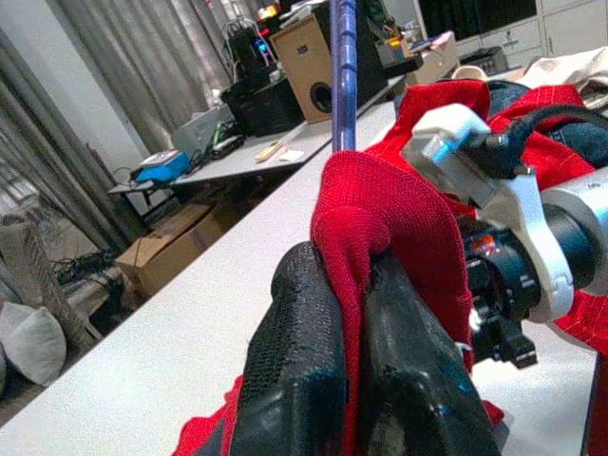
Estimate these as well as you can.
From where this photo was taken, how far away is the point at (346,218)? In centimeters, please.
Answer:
7.5
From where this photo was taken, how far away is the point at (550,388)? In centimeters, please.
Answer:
31.5
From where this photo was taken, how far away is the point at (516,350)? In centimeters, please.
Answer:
18.8
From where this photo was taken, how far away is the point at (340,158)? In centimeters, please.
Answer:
8.9
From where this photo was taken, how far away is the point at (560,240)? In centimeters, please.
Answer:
20.4
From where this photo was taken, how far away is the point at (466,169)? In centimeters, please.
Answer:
19.8
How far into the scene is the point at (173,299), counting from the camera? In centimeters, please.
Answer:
73.1
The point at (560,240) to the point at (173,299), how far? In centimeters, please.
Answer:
67.0
